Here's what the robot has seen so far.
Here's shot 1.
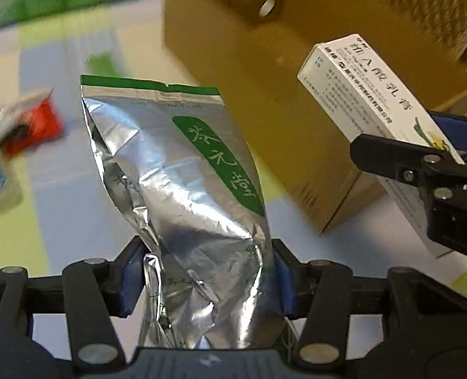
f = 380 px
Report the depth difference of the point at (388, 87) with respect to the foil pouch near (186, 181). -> 48 millimetres
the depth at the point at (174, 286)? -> 124 millimetres
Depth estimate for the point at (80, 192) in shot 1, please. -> 345 millimetres
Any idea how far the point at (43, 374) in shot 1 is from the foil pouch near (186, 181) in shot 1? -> 90 millimetres
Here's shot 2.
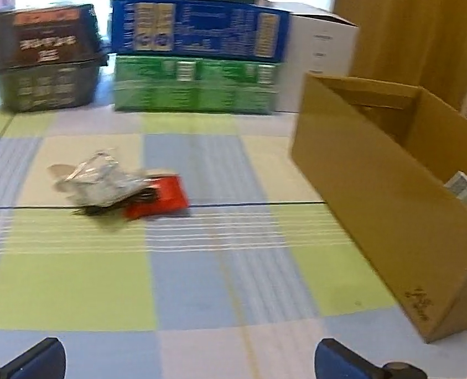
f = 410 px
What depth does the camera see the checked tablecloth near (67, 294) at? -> 324 millimetres
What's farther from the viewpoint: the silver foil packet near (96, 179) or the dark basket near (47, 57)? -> the dark basket
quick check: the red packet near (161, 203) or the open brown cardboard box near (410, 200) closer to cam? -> the open brown cardboard box
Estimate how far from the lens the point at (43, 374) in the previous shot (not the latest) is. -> 53 millimetres
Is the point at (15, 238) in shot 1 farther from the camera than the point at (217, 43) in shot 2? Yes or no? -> no
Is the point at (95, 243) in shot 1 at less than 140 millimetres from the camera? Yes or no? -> no
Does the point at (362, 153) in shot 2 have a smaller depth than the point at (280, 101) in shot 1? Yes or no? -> no
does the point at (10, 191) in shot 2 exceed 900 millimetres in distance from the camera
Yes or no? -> no
